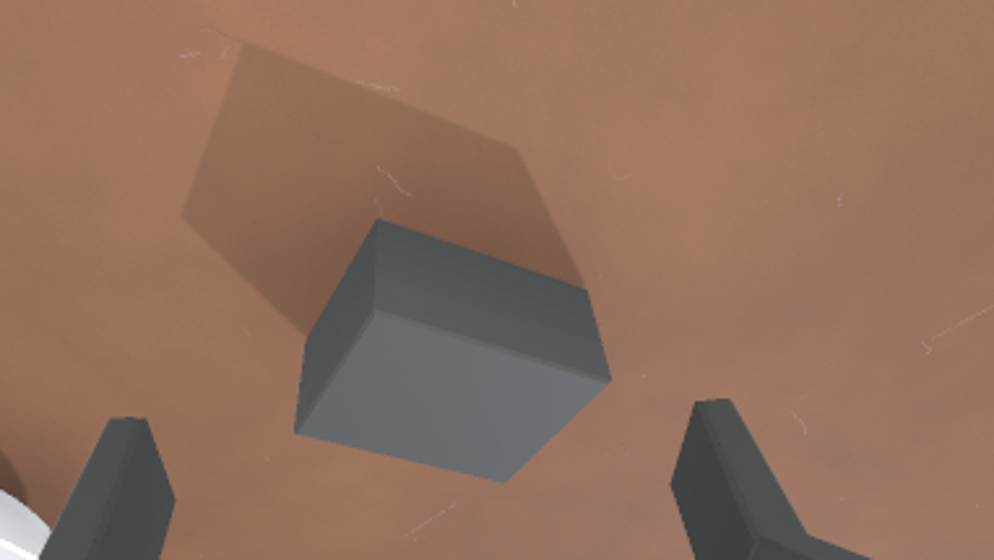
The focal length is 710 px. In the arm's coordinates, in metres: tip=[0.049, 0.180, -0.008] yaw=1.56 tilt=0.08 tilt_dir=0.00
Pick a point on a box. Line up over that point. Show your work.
Box: at (448, 358)
Spot straight below the gripper: (416, 187)
Error right in the image ≈ 0.006 m
Error up in the image ≈ -0.025 m
Image right, in the arm's axes = (cos(yaw), sin(yaw)) = (cos(1.56), sin(1.56)) = (0.011, 1.000)
Image up, in the arm's axes = (-sin(yaw), cos(yaw)) = (-1.000, 0.011)
Move = error right · image right + error up · image up = 0.006 · (0.011, 1.000) + (-0.025) · (-1.000, 0.011) = (0.025, 0.006) m
Target = tip + move = (0.049, 0.180) + (0.025, 0.006) = (0.074, 0.186) m
Length of the move = √(0.025² + 0.006²) = 0.026 m
Lined up to begin with (within 0.02 m)? 0.026 ≥ 0.02, so no
